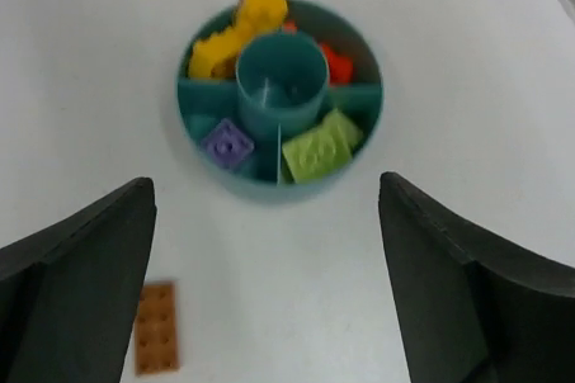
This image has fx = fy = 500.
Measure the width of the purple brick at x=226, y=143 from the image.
Edge to edge, the purple brick at x=226, y=143 spans 3.2 cm.
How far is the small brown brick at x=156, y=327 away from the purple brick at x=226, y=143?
The distance separating the small brown brick at x=156, y=327 and the purple brick at x=226, y=143 is roughly 14.7 cm.
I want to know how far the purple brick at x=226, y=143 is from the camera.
The range from the camera to the purple brick at x=226, y=143 is 38.3 cm.
